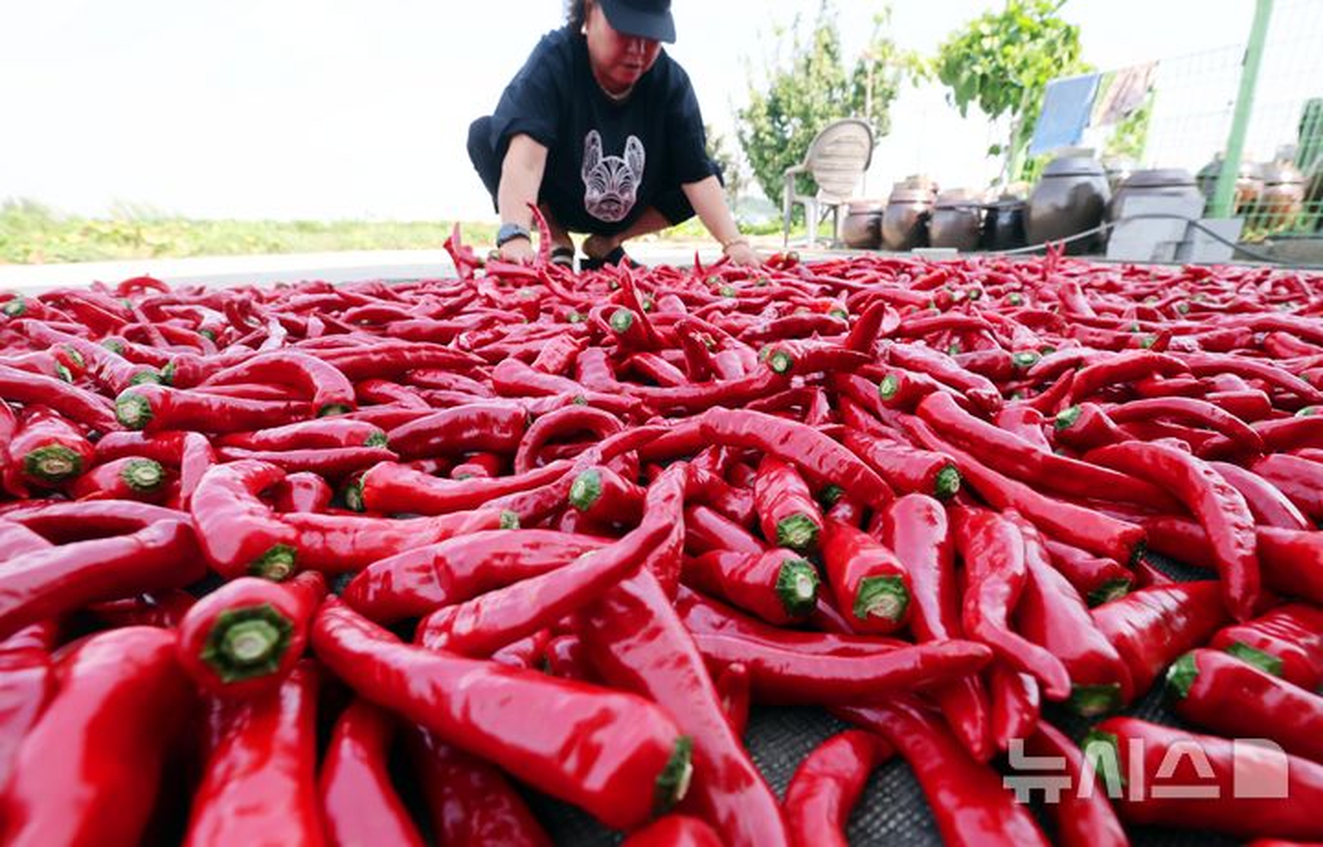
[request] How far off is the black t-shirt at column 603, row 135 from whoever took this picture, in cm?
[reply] It's roughly 204.3cm from the lens.
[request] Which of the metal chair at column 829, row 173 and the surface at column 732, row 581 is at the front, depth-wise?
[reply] The surface at column 732, row 581 is the nearer one.
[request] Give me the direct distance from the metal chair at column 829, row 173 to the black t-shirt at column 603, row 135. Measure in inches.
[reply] About 101.1in, straight-line.
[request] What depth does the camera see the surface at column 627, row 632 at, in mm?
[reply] Maybe 601mm.
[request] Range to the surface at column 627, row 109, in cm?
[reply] 205.9cm or so.
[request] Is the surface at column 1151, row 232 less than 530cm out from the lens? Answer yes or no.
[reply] Yes.
